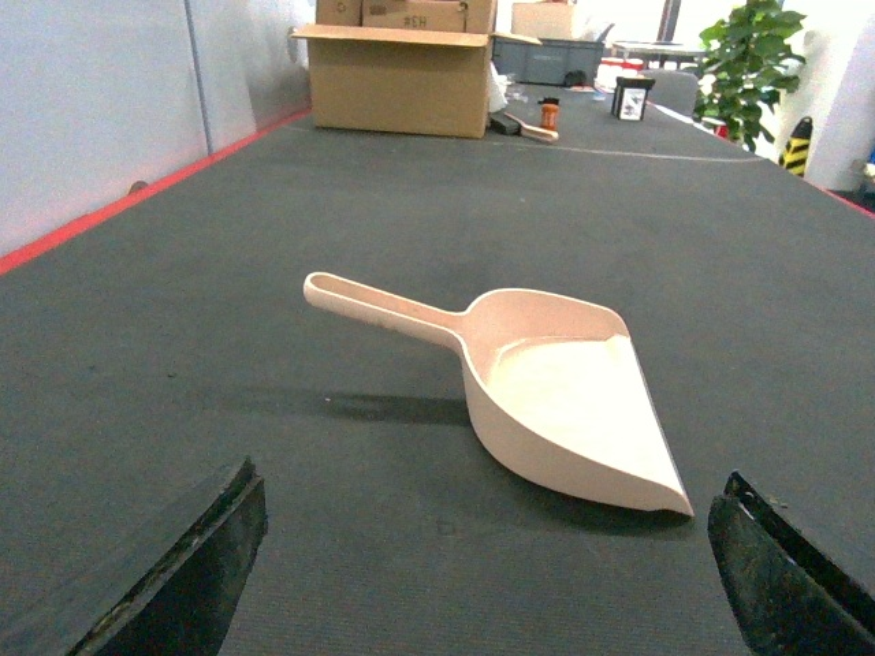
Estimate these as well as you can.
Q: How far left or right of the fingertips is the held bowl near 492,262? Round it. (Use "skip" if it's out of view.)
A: skip
Q: Find the left/right offset of the scoop near 561,397 relative to the tips of the gripper. Round it. (Use "skip" if it's out of view.)
A: 9 cm to the right
